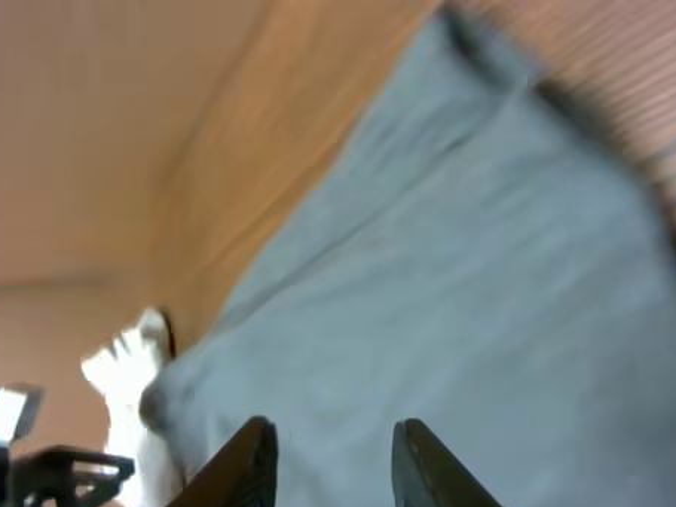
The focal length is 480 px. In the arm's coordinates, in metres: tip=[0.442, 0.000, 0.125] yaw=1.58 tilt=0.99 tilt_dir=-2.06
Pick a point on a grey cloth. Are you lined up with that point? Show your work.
Grey cloth: pixel (464, 298)
Spot straight below the gripper: (628, 359)
Offset right in the image ≈ -0.075 m
Offset up in the image ≈ 0.017 m
Image right, in the arm's axes = (cos(yaw), sin(yaw)) = (cos(1.58), sin(1.58)) = (-0.009, 1.000)
Image up, in the arm's axes = (-sin(yaw), cos(yaw)) = (-1.000, -0.009)
Move = offset right × image right + offset up × image up = -0.075 × (-0.009, 1.000) + 0.017 × (-1.000, -0.009) = (-0.016, -0.075) m
Target = tip + move = (0.442, 0.000) + (-0.016, -0.075) = (0.426, -0.075) m
Length of the move = √((-0.016)² + (-0.075)²) = 0.077 m
Lined up (within 0.02 m)? 0.077 ≥ 0.02, so no
